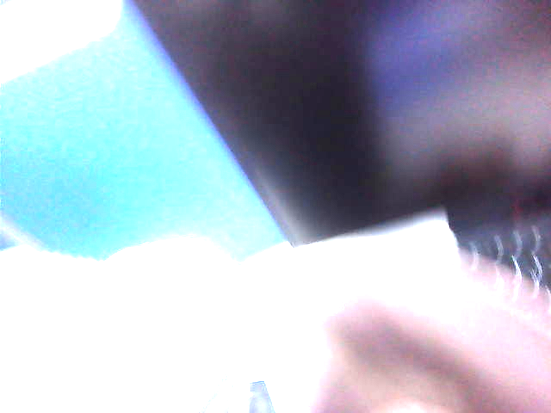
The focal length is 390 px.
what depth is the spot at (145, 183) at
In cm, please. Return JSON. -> {"answer_cm": 48.9}
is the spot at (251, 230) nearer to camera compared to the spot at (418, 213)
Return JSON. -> {"answer": false}
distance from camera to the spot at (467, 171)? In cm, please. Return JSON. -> {"answer_cm": 32.5}
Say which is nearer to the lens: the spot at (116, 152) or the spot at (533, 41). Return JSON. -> {"answer": "spot at (533, 41)"}
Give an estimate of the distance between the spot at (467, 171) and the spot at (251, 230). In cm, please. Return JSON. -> {"answer_cm": 31.7}
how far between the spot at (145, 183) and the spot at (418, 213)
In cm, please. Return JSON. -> {"answer_cm": 32.5}
